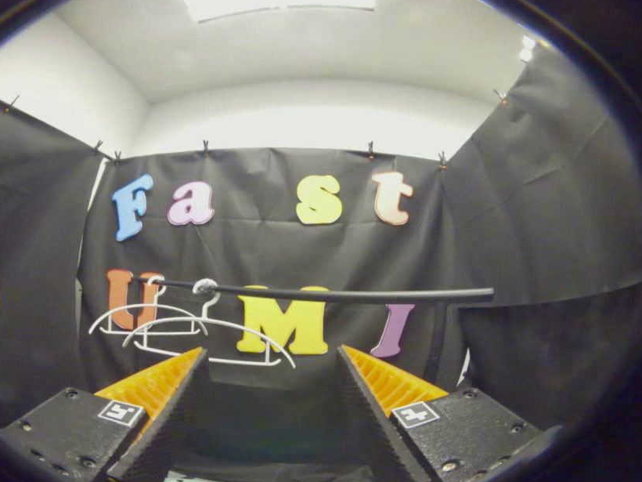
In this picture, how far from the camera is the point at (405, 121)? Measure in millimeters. 1953
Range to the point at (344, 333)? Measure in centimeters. 89.1
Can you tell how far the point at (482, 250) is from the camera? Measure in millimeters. 808
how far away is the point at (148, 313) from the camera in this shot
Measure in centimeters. 75.8
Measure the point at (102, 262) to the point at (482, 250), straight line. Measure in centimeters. 149.4
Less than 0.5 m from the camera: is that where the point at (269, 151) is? nope
